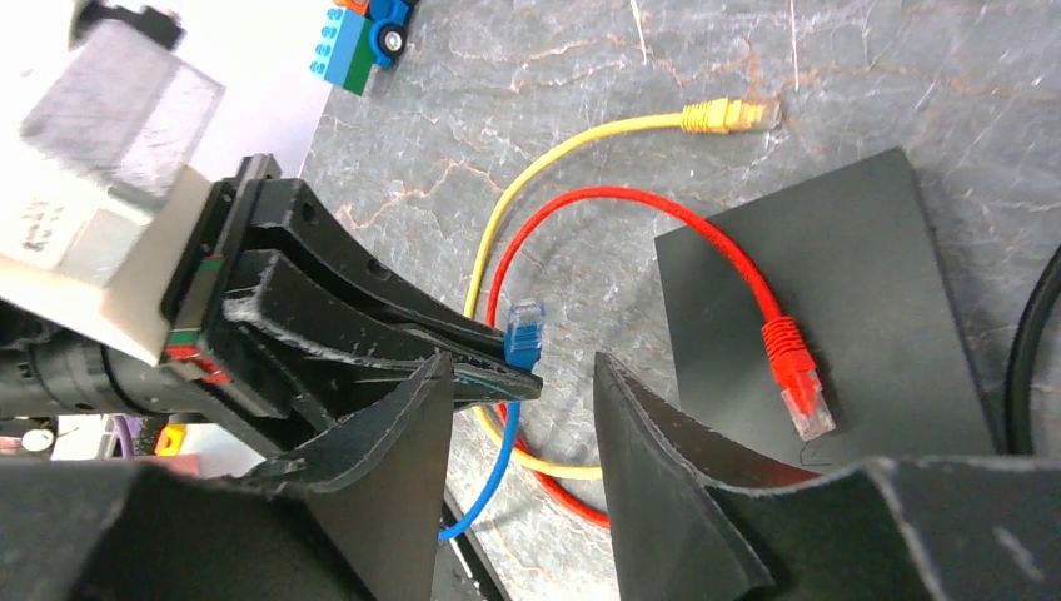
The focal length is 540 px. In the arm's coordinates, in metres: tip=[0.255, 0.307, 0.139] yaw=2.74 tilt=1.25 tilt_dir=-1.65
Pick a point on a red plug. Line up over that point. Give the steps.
Red plug: pixel (793, 368)
Where the gripper would land: (700, 386)
Gap right in the picture ≈ 0.042 m
Gap up in the picture ≈ 0.004 m
Picture right, in the arm's axes = (cos(yaw), sin(yaw)) = (cos(2.74), sin(2.74)) = (-0.920, 0.391)
Picture up, in the arm's axes = (-sin(yaw), cos(yaw)) = (-0.391, -0.920)
Move = gap right × picture right + gap up × picture up = 0.042 × (-0.920, 0.391) + 0.004 × (-0.391, -0.920) = (-0.040, 0.013) m
New position = tip + move = (0.255, 0.307) + (-0.040, 0.013) = (0.215, 0.320) m
Length of the move = √((-0.040)² + 0.013²) = 0.042 m
Already lined up (within 0.02 m)? 0.042 ≥ 0.02, so no
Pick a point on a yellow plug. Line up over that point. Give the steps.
Yellow plug: pixel (723, 115)
Where the gripper would land: (700, 386)
Gap right in the picture ≈ 0.017 m
Gap up in the picture ≈ 0.123 m
Picture right, in the arm's axes = (cos(yaw), sin(yaw)) = (cos(2.74), sin(2.74)) = (-0.920, 0.391)
Picture up, in the arm's axes = (-sin(yaw), cos(yaw)) = (-0.391, -0.920)
Move = gap right × picture right + gap up × picture up = 0.017 × (-0.920, 0.391) + 0.123 × (-0.391, -0.920) = (-0.064, -0.107) m
New position = tip + move = (0.255, 0.307) + (-0.064, -0.107) = (0.191, 0.200) m
Length of the move = √((-0.064)² + (-0.107)²) = 0.125 m
Already lined up (within 0.02 m)? 0.125 ≥ 0.02, so no
